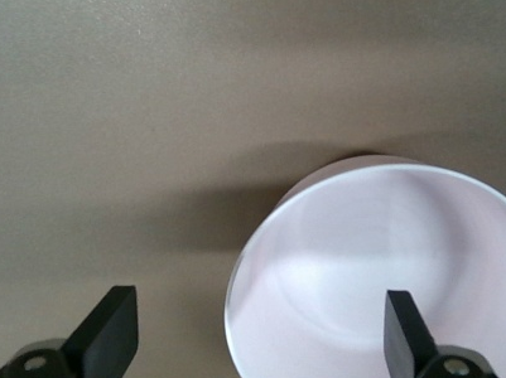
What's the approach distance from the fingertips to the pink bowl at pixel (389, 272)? 0.049m.
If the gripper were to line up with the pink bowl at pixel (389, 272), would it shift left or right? Right.
